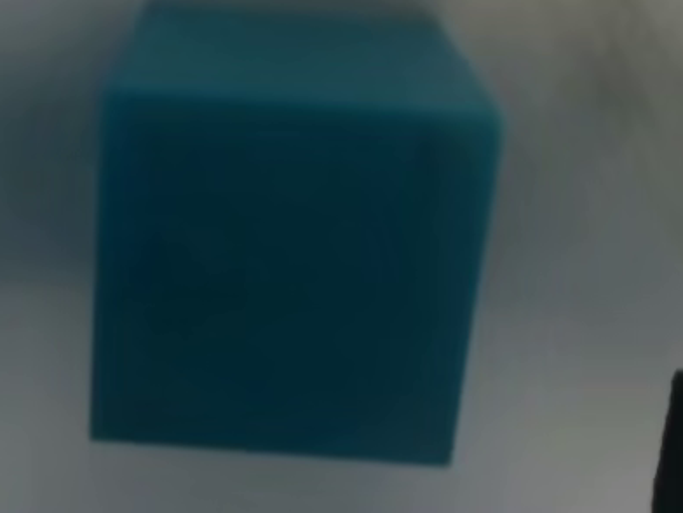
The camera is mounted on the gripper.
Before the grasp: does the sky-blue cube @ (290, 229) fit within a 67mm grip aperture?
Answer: Yes.
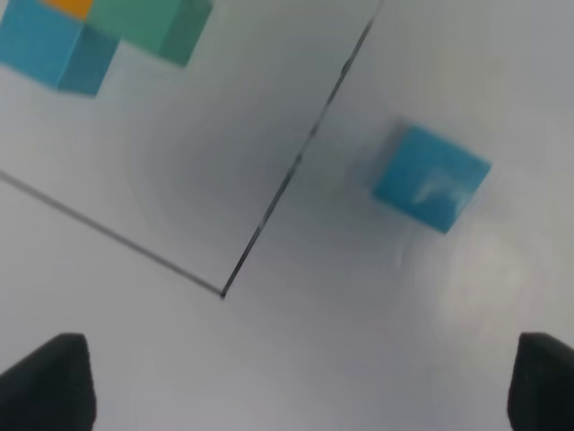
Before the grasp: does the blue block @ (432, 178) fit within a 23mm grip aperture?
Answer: No.
